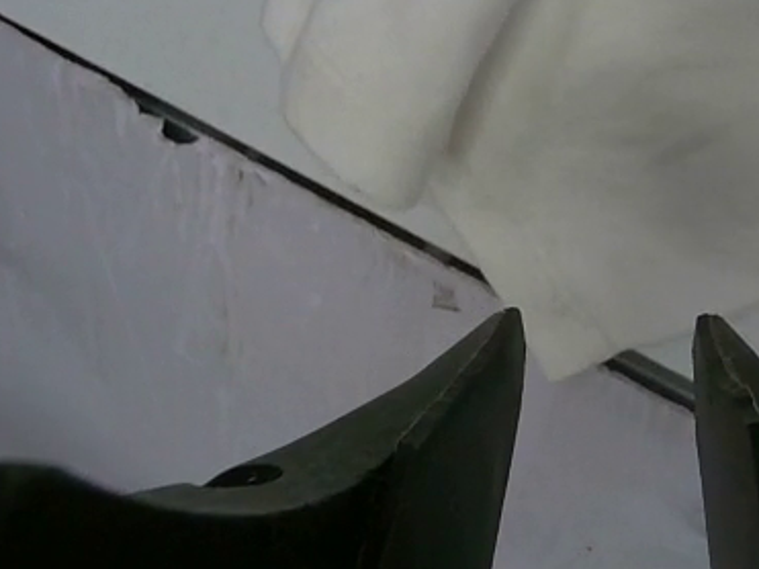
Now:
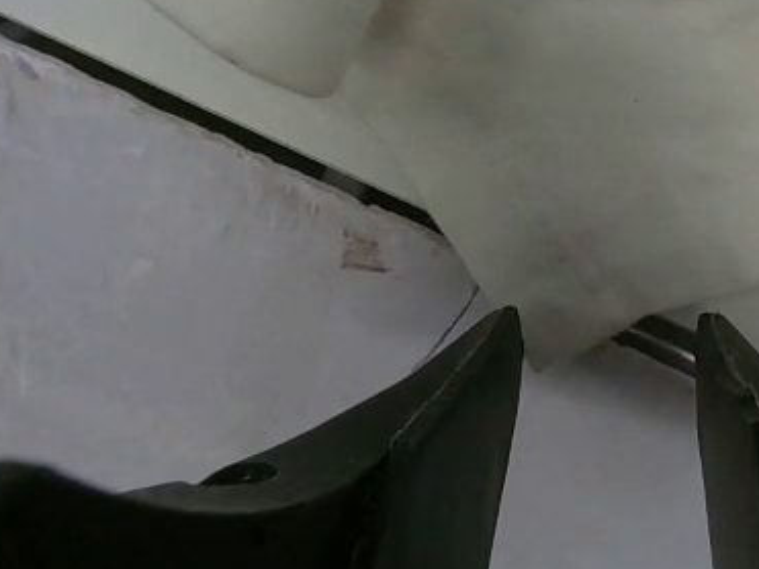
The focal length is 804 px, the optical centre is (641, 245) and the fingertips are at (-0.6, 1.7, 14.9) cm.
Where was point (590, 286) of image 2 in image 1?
[581, 327]
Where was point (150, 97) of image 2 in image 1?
[325, 195]
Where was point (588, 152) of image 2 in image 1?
[575, 240]
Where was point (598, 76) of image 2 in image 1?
[578, 193]
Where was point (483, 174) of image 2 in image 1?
[514, 252]
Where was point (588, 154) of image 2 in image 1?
[575, 241]
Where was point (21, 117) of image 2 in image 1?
[255, 207]
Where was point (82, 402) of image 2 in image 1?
[278, 387]
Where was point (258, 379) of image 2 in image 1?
[382, 379]
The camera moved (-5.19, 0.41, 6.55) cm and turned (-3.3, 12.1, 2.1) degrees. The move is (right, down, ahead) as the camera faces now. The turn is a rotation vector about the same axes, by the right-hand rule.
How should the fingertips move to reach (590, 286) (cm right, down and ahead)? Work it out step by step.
Match in image 1: (581, 327)
Lens distortion: small
Corrected for the turn = (581, 327) rotated by (3.3, -12.1, -2.1) degrees = (408, 288)
Parallax in x = 408 - 590 = -182 px
Pixels from centre = 408 - 641 = -233 px
Depth = (focal length × move right - pixels from centre × move ahead) / parallax = (804 × (-5.19) - (-233) × 6.55) / (-182) = (-4172.76 - (-1526.15)) / (-182) = -2646.61 / (-182) = 14.5 cm
Right of the camera = (x - centre x) × depth / focal length = (590 - 641) × 14.5 / 804 = -0.9 cm
Down from the camera = (y - centre y) × depth / focal length = (286 - 245) × 14.5 / 804 = 0.7 cm
From the fingertips = (right, down, depth) - fingertips = (-0.9, 0.7, 14.5) - (-0.6, 1.7, 14.9) = (-0.3, -1.0, -0.4) cm
Between the fingers? yes
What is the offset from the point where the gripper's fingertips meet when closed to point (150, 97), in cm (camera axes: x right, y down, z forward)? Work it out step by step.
Match in image 1: (325, 195)
Lens distortion: small
Corrected for the turn = (325, 195) rotated by (3.3, -12.1, -2.1) degrees = (102, 156)
Parallax in y = 156 - 97 = 59 px
Pixels from centre = 156 - 245 = -89 px
Depth = (focal length × move down - pixels from centre × move ahead) / parallax = (804 × 0.41 - (-89) × 6.55) / 59 = (329.64 - (-582.95)) / 59 = 912.59 / 59 = 15.5 cm
Right of the camera = (x - centre x) × depth / focal length = (150 - 641) × 15.5 / 804 = -9.5 cm
Down from the camera = (y - centre y) × depth / focal length = (97 - 245) × 15.5 / 804 = -2.9 cm
From the fingertips = (right, down, depth) - fingertips = (-9.5, -2.9, 15.5) - (-0.6, 1.7, 14.9) = (-8.9, -4.6, 0.6) cm
Between the fingers? no
